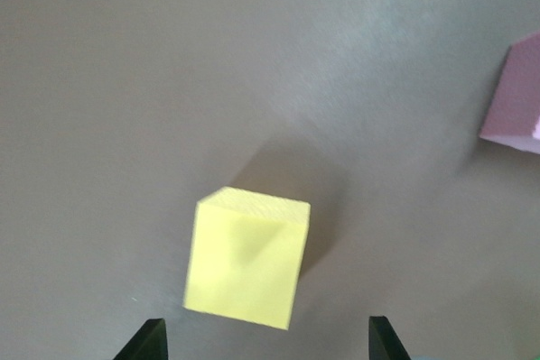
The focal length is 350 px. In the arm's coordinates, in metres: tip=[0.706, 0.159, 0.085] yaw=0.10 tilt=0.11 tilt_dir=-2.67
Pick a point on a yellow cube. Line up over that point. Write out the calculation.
Yellow cube: pixel (246, 257)
Spot straight below the gripper: (277, 296)
Offset right in the image ≈ -0.017 m
Offset up in the image ≈ 0.023 m
Image right, in the arm's axes = (cos(yaw), sin(yaw)) = (cos(0.10), sin(0.10)) = (0.995, 0.100)
Image up, in the arm's axes = (-sin(yaw), cos(yaw)) = (-0.100, 0.995)
Move = offset right × image right + offset up × image up = -0.017 × (0.995, 0.100) + 0.023 × (-0.100, 0.995) = (-0.019, 0.021) m
Target = tip + move = (0.706, 0.159) + (-0.019, 0.021) = (0.687, 0.180) m
Distance to move = √((-0.019)² + 0.021²) = 0.028 m
Lined up before moving (within 0.02 m)? 0.028 ≥ 0.02, so no
